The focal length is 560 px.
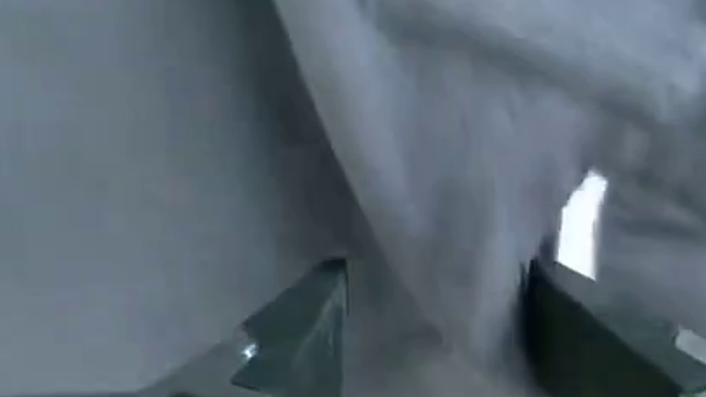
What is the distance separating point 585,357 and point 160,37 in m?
0.132

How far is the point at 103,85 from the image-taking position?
0.157 meters

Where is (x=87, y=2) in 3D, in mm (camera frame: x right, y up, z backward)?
(-71, 52, -154)

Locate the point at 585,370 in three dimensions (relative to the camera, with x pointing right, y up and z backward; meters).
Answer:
(0.034, -0.025, -0.080)

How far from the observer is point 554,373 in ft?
0.300

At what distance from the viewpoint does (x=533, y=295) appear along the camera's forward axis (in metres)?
0.099

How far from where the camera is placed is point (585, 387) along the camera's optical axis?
3.17 inches

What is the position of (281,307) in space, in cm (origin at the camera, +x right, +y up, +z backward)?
(-1.0, -1.5, -8.1)

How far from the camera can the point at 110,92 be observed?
0.157m

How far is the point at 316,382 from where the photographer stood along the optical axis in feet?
0.246

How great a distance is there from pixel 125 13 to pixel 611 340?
0.142 m

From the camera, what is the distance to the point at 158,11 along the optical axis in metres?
0.154

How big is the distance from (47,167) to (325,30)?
0.093m

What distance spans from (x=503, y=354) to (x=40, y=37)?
0.470 ft

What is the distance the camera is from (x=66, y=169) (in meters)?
0.160

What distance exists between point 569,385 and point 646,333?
0.060 feet

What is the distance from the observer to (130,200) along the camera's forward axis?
16.1 cm
